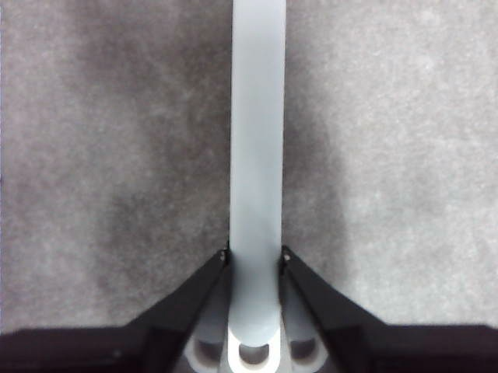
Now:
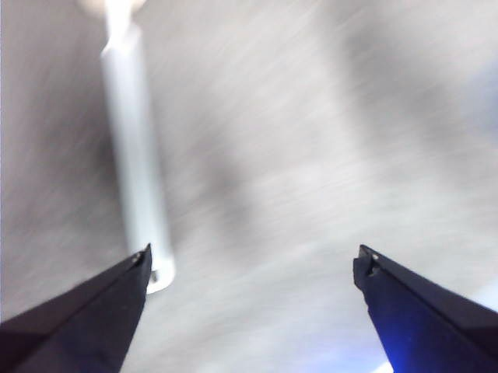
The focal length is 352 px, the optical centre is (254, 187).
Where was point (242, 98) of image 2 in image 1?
[459, 50]
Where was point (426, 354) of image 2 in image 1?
on the gripper
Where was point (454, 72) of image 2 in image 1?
out of view
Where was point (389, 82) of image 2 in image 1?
out of view
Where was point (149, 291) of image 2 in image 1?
on the gripper
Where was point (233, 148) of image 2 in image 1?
[430, 140]
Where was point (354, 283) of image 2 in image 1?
on the gripper
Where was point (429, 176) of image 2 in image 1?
out of view
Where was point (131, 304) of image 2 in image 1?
on the gripper
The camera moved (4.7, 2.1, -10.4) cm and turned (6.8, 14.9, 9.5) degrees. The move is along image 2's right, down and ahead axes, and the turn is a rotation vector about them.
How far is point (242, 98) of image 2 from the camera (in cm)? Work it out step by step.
Same point in image 1: (459, 50)
Lens distortion: small
With the camera's turn undone = (459, 50) rotated by (-6.8, -14.9, -9.5) degrees = (327, 86)
Parallax in x = 327 − 242 = 85 px
Pixels from centre = 327 − 254 = 73 px
Depth = (focal length × move right − pixels from centre × move ahead) / parallax = (352 × 4.7 − 73 × (-10.4)) / 85 = (1654.4 − (-759.2)) / 85 = 2413.6 / 85 = 28.4 cm
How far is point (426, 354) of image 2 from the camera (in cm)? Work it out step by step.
Same point in image 1: it moves with the camera, so can't triangulate
Depth ≈ 6.2 cm
